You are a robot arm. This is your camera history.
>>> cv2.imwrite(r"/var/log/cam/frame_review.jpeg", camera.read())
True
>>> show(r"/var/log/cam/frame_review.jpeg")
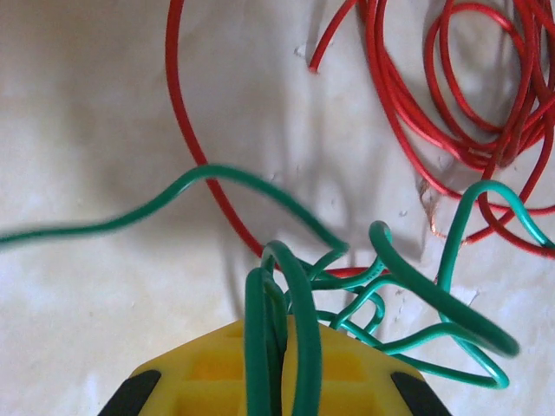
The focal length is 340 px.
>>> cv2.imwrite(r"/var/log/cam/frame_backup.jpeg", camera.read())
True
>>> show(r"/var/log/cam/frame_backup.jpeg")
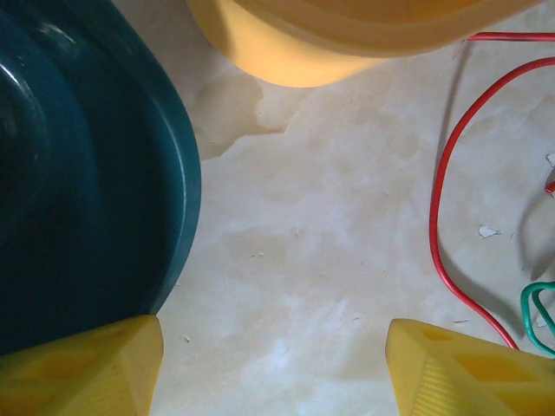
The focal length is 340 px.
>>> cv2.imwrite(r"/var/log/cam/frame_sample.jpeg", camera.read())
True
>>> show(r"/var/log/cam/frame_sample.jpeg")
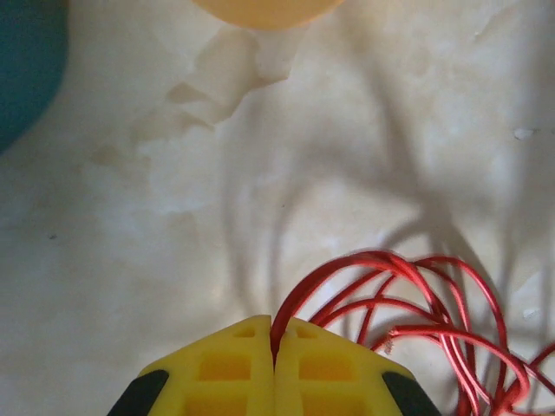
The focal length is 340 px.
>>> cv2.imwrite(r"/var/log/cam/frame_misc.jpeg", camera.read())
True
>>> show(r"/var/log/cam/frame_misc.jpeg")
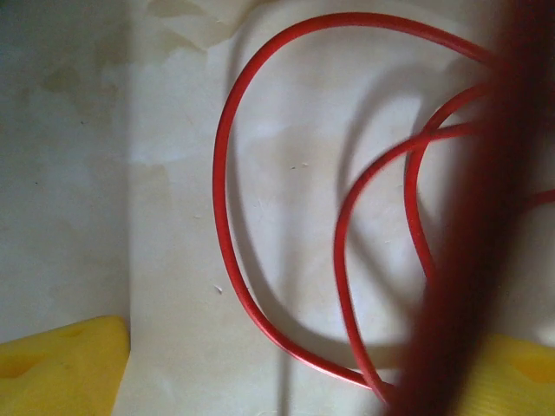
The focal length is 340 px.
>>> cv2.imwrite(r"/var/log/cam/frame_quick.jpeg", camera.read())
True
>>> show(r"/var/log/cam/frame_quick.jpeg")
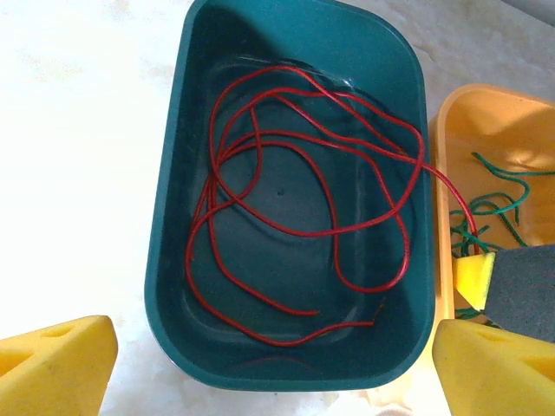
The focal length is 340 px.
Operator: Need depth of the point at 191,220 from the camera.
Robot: 234 millimeters from the camera.
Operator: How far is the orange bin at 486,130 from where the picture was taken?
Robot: The depth is 297 millimeters.
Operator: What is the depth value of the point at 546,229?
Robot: Maybe 303 millimeters.
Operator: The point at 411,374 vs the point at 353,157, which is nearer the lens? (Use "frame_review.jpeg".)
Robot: The point at 411,374 is the nearer one.
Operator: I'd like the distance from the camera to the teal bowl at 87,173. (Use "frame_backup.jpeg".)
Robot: 111 millimeters or so.
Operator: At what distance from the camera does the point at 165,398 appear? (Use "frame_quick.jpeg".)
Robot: 211 millimeters or so.
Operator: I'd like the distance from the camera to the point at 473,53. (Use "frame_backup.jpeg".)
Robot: Its depth is about 150 millimeters.
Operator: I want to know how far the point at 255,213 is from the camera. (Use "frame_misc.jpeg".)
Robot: 94 millimeters, roughly.
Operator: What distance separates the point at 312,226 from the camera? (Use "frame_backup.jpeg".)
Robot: About 136 millimeters from the camera.
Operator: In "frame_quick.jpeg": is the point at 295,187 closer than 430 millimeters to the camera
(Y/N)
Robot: Y
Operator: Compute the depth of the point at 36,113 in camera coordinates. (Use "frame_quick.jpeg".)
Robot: Its depth is about 228 millimeters.
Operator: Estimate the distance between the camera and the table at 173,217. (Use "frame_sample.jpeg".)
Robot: Depth: 131 millimeters.
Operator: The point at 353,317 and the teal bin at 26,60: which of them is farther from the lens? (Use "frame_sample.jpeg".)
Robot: The point at 353,317 is further away.
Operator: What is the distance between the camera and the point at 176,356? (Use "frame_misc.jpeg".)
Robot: About 95 millimeters from the camera.
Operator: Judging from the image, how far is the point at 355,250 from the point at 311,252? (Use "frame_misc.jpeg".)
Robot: I get 12 millimeters.
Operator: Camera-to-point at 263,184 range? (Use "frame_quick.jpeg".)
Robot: Roughly 257 millimeters from the viewpoint.
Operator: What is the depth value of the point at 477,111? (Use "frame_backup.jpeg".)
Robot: Approximately 152 millimeters.
